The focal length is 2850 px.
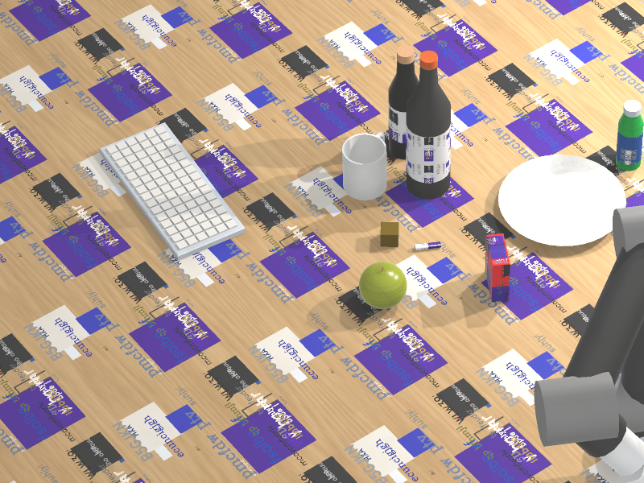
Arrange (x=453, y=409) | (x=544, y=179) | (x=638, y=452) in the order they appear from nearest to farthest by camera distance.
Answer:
(x=638, y=452), (x=453, y=409), (x=544, y=179)

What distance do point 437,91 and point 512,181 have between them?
0.251 metres

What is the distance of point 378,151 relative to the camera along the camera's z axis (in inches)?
193.96

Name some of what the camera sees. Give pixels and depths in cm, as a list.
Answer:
- keyboard (171, 191): 492.7 cm
- mug (365, 166): 486.3 cm

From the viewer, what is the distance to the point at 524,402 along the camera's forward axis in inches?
181.26

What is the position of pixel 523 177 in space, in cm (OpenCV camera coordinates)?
(34.9, -11.1, 493.4)

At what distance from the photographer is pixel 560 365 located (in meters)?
4.657

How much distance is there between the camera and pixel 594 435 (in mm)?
4023

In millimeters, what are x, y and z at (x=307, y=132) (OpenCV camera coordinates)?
(-25, -193, 5042)

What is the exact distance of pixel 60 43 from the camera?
205.35 inches

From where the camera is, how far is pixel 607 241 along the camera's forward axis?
15.889ft

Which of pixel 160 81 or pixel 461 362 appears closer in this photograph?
pixel 461 362

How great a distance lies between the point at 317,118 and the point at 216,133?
0.599 ft

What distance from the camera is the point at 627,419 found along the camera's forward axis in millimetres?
4406

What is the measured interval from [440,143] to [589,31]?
51.7cm

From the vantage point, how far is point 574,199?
4.908 m

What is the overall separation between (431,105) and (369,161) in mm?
227
